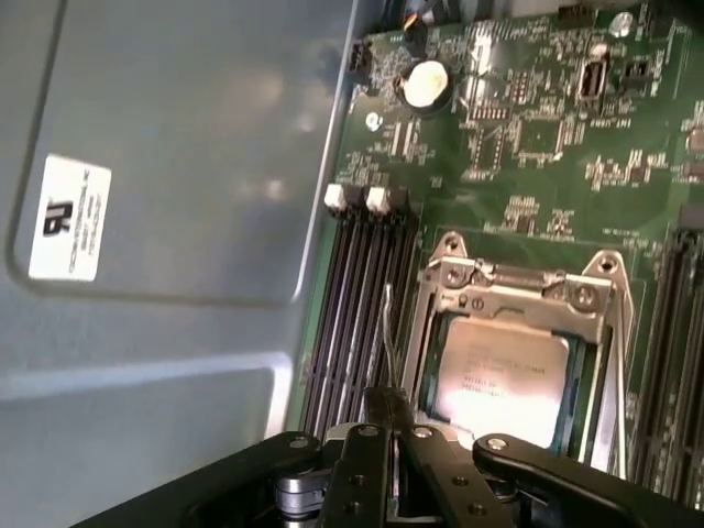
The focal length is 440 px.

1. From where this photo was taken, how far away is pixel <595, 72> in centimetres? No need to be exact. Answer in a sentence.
The range from the camera to pixel <595, 72> is 15 cm.
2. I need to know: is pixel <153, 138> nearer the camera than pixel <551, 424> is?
yes
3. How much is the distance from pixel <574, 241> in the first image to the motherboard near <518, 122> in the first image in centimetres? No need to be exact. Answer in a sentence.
The 3D distance between pixel <574, 241> in the first image and the motherboard near <518, 122> in the first image comes to 5 cm.
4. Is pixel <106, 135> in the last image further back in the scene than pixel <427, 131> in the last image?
no
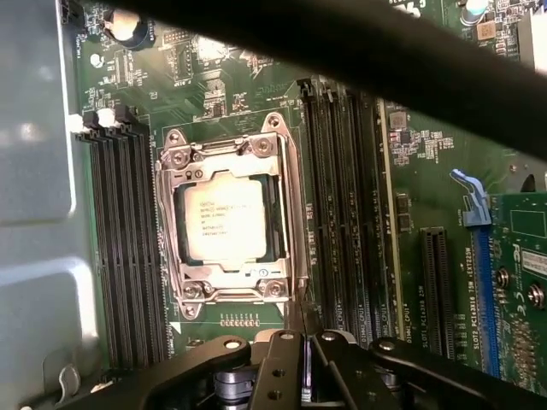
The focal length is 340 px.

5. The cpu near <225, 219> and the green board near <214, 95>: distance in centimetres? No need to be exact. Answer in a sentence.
The straight-line distance between the cpu near <225, 219> and the green board near <214, 95> is 7 cm.
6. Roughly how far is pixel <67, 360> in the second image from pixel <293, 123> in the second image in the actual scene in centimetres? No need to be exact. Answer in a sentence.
The direct distance between pixel <67, 360> in the second image and pixel <293, 123> in the second image works out to 18 cm.
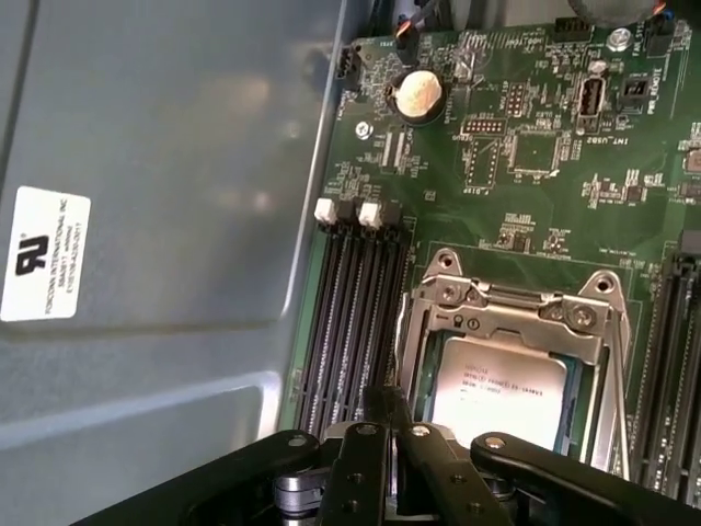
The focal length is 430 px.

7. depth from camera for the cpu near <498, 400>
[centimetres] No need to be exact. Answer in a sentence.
The distance between the lens and the cpu near <498, 400> is 15 cm.
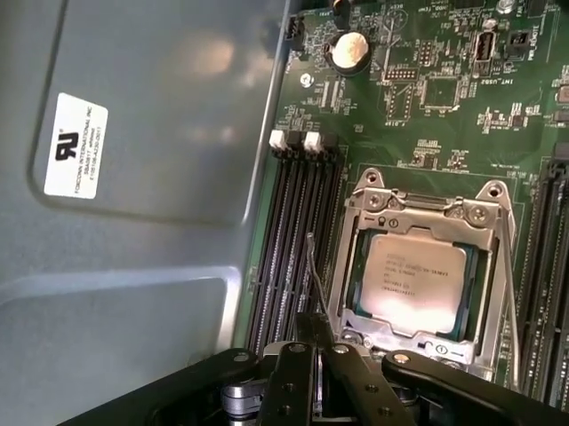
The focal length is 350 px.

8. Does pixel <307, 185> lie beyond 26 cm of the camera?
no
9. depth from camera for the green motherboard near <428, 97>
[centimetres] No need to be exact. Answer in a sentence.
The green motherboard near <428, 97> has a depth from the camera of 17 cm.
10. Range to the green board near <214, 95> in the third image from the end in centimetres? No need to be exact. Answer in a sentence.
The depth of the green board near <214, 95> in the third image from the end is 17 cm.
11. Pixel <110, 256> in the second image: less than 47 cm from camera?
yes
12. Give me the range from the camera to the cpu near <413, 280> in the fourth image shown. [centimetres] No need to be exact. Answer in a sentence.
From the lens, the cpu near <413, 280> in the fourth image shown is about 16 cm away.
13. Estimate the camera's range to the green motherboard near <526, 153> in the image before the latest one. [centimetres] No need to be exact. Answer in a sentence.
The scene depth at the green motherboard near <526, 153> in the image before the latest one is 16 cm.
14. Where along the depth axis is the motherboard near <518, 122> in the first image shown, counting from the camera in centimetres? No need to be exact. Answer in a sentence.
Measured from the camera, the motherboard near <518, 122> in the first image shown is 17 cm away.
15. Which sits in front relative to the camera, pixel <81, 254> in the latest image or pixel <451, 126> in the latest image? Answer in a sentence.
Of pixel <81, 254> in the latest image and pixel <451, 126> in the latest image, the shallower in depth is pixel <81, 254> in the latest image.
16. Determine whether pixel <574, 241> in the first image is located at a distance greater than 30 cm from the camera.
no
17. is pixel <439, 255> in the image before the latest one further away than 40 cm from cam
no
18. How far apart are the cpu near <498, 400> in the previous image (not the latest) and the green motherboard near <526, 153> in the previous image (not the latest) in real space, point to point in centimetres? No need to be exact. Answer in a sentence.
The Euclidean distance from the cpu near <498, 400> in the previous image (not the latest) to the green motherboard near <526, 153> in the previous image (not the latest) measures 9 cm.
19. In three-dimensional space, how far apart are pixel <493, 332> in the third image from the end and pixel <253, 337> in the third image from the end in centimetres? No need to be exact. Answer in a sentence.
A string stretched from pixel <493, 332> in the third image from the end to pixel <253, 337> in the third image from the end would measure 11 cm.
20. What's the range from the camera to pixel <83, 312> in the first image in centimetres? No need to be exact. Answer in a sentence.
Pixel <83, 312> in the first image sits 12 cm from the camera.
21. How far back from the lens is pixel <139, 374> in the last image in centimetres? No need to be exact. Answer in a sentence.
Pixel <139, 374> in the last image has a depth from the camera of 15 cm.
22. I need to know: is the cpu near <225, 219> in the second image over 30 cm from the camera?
no
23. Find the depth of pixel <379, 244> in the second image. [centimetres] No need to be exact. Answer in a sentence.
The distance from the camera to pixel <379, 244> in the second image is 15 cm.
